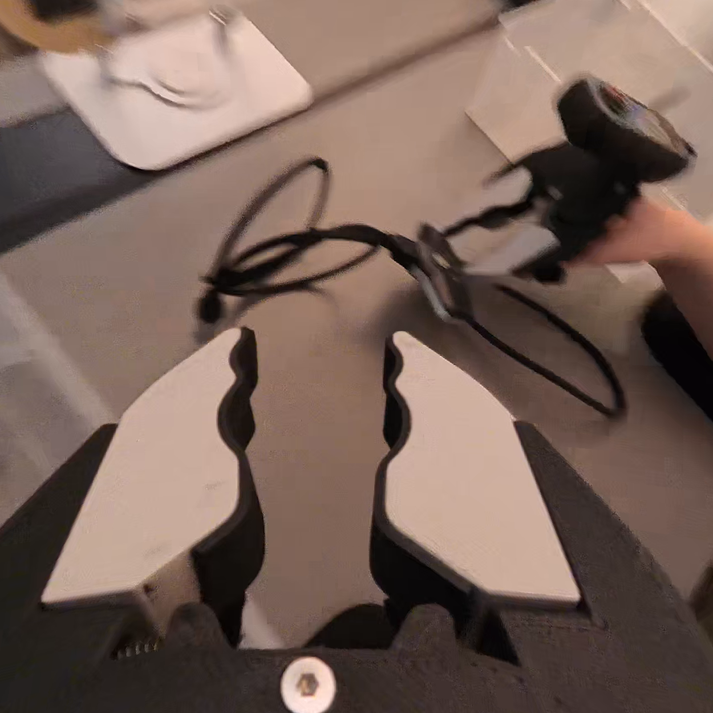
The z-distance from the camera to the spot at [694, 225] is 0.398m.
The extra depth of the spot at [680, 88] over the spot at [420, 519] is 0.497m.
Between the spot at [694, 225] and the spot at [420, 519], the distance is 0.436m.
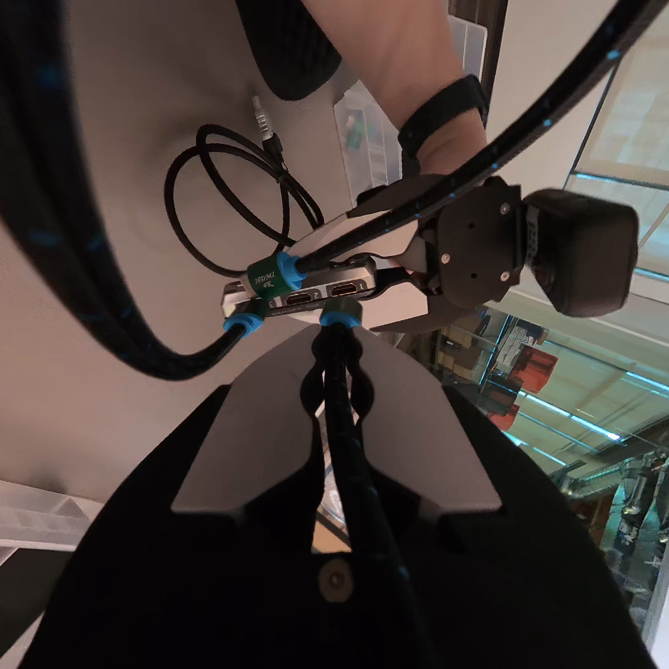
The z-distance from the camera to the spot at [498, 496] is 0.064m.
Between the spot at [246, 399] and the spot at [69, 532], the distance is 0.311m.
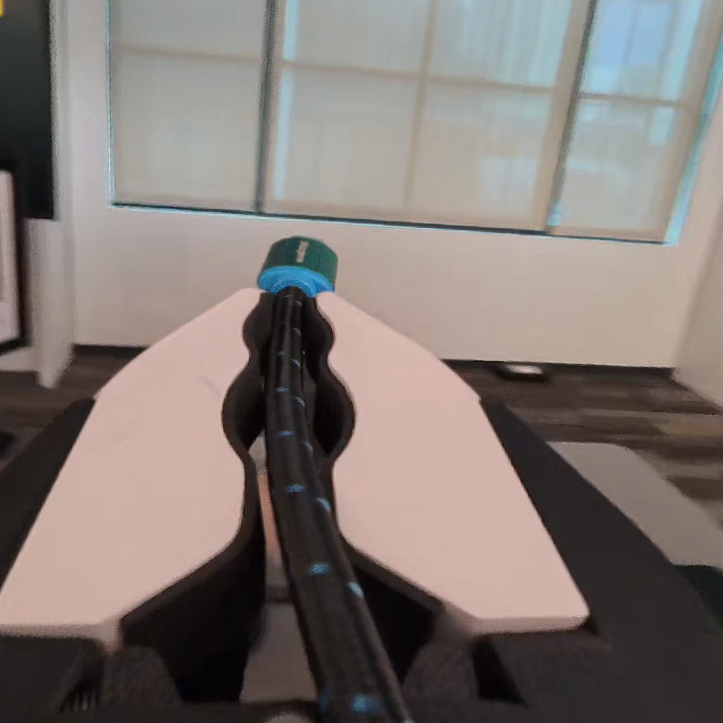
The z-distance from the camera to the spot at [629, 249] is 3.395m.
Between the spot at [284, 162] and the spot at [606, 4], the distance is 1.733m.
